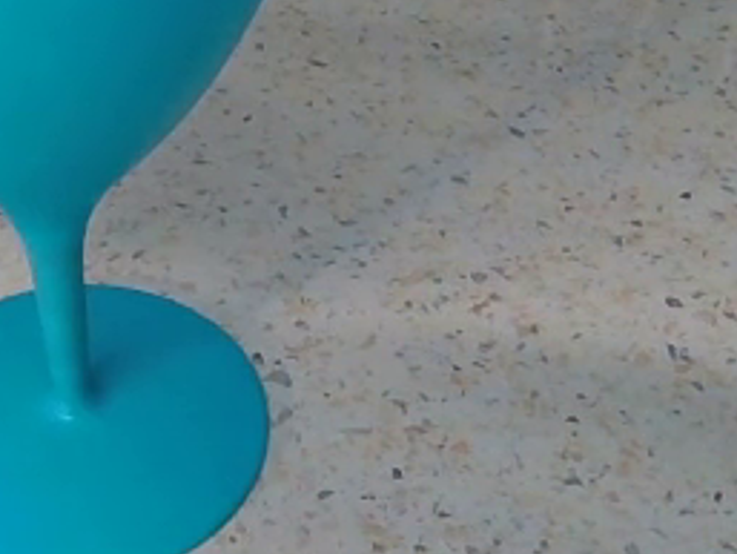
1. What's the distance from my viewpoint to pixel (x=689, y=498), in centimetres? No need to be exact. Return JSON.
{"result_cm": 22}
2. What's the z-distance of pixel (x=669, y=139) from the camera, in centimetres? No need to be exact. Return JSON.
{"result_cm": 31}
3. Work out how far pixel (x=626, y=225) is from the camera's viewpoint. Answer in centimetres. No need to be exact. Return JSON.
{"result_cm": 28}
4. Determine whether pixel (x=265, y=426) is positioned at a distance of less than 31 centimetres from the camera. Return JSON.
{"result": true}
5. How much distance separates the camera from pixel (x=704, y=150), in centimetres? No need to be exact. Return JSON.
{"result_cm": 31}
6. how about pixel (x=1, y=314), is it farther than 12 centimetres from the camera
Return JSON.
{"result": true}
